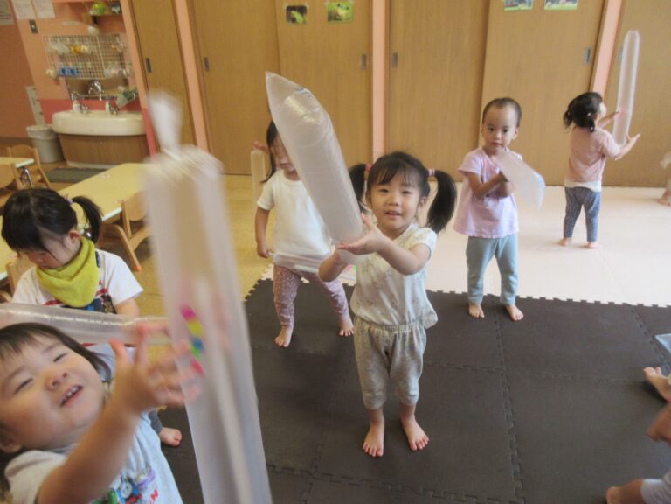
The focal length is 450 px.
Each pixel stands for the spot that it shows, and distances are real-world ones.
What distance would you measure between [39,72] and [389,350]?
6092 millimetres

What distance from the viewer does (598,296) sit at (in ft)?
8.05

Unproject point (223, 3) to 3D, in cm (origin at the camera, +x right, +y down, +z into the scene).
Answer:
(-110, -242, 437)

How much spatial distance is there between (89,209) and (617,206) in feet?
12.5

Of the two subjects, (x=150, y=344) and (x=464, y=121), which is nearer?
(x=150, y=344)

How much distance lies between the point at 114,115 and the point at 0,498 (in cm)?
525

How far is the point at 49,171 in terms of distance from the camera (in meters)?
5.19

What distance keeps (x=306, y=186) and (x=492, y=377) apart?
1.37 metres

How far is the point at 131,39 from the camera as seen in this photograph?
4664 mm

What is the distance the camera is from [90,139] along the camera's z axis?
5.18 m

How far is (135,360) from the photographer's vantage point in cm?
54

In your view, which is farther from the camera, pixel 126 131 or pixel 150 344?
pixel 126 131

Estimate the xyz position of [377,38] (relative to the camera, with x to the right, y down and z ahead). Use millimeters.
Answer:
(389, -1951, 4098)

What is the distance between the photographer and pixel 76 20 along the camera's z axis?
5117 mm

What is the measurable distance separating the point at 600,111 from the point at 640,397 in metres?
1.77

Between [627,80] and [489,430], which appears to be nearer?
[489,430]

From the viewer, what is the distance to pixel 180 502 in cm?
98

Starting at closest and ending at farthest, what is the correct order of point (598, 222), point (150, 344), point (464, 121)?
1. point (150, 344)
2. point (598, 222)
3. point (464, 121)

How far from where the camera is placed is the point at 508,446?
1577 mm

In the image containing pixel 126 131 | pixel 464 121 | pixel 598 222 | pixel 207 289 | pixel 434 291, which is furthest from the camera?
pixel 126 131

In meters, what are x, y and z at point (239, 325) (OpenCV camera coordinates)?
(-0.11, 0.09, 0.53)

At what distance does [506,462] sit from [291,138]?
1.32m

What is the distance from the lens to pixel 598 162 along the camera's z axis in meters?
2.79
